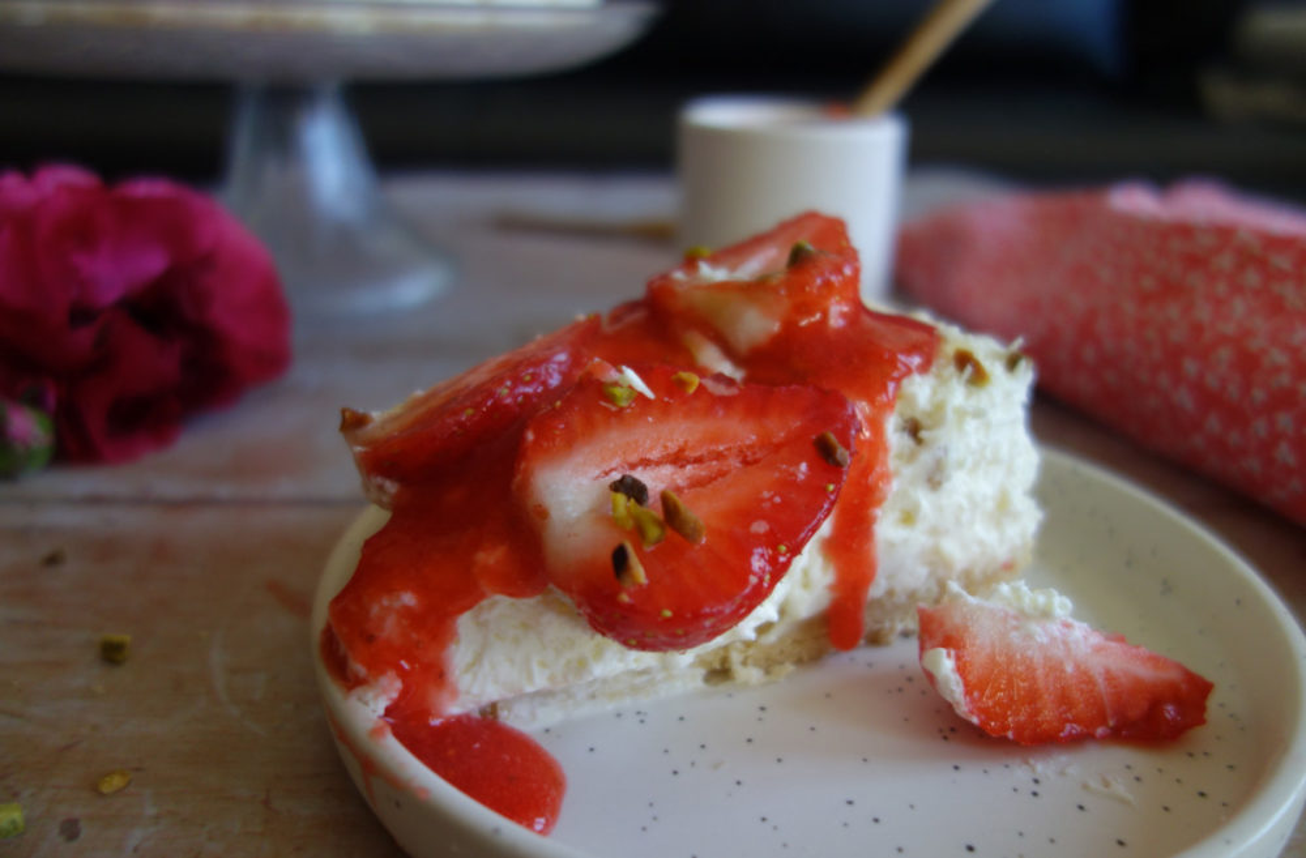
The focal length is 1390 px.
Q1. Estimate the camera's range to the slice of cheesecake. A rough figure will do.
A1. The distance from the camera to the slice of cheesecake is 0.17 meters.

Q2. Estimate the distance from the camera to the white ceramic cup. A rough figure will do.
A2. As far as I can tell, the white ceramic cup is 0.33 meters from the camera.

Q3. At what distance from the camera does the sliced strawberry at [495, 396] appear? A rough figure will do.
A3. The depth of the sliced strawberry at [495, 396] is 0.18 meters.

